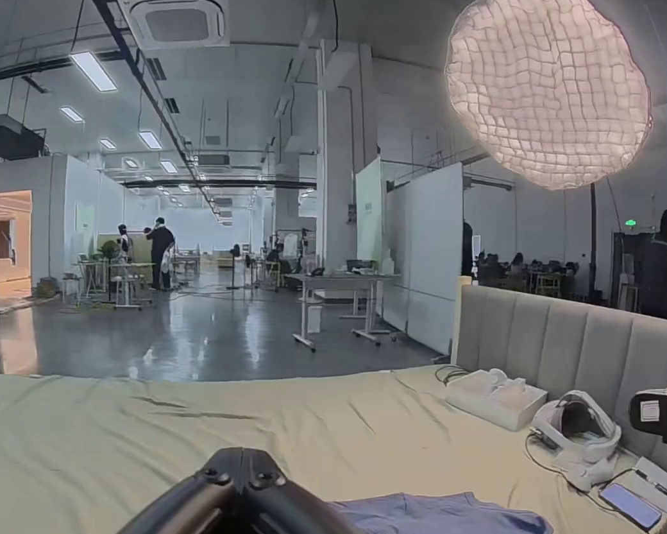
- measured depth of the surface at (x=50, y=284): 5.44 meters
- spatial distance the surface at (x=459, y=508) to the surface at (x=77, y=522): 0.70 meters
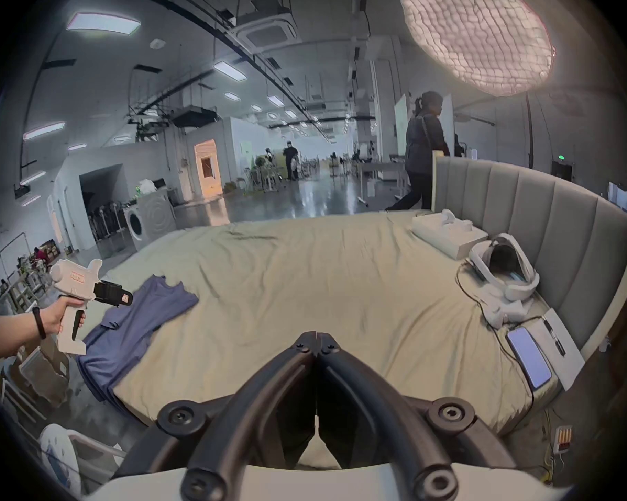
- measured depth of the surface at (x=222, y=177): 6.69 meters
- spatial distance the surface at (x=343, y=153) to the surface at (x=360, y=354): 7.53 meters
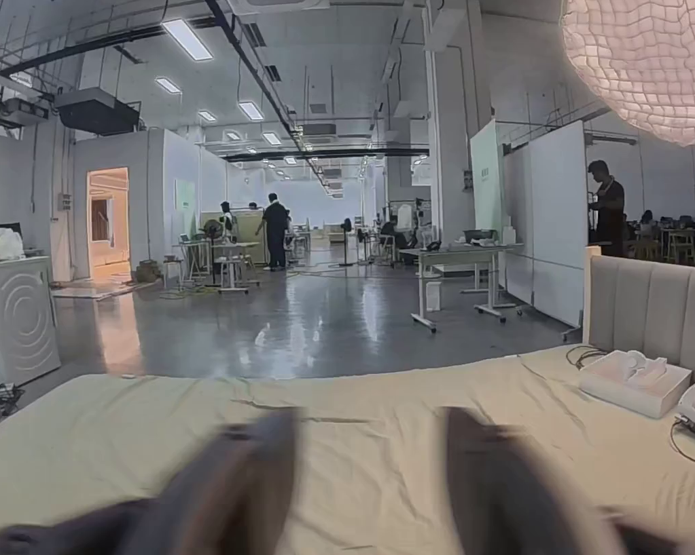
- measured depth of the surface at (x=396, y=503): 0.62 meters
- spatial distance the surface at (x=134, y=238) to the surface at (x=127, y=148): 1.79 meters
